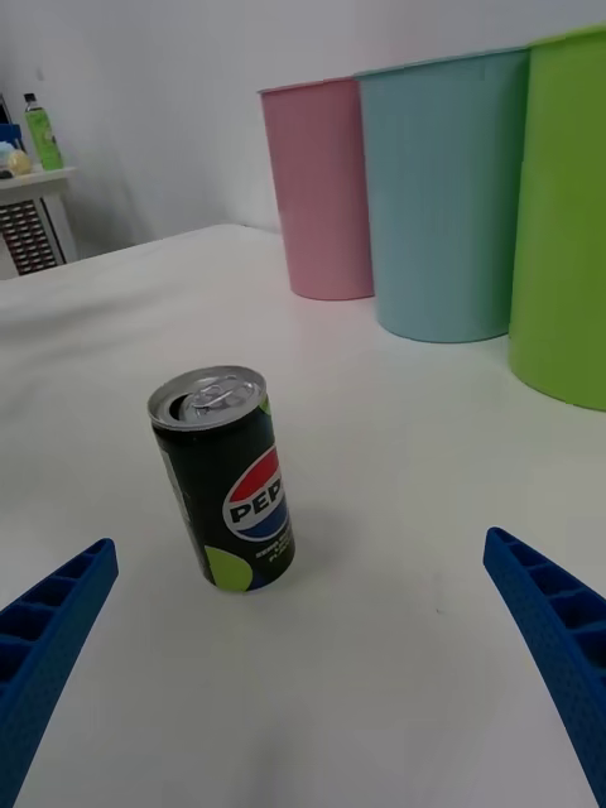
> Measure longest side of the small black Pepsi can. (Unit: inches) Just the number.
4.4
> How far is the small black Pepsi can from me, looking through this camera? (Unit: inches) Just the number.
8.4
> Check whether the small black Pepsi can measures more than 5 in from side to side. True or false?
false
